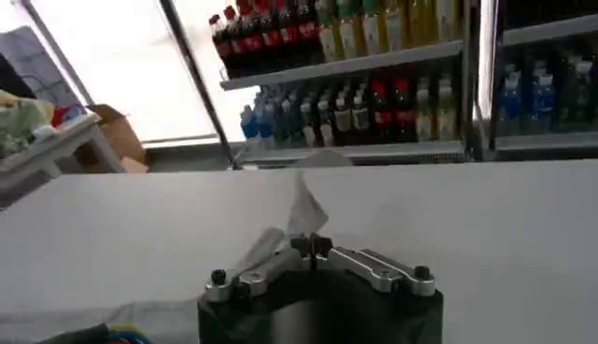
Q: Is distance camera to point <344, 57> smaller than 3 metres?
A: yep
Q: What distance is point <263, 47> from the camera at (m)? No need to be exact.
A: 1.13 metres
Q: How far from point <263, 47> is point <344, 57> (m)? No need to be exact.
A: 0.31 metres
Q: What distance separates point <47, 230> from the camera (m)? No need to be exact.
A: 0.47 metres
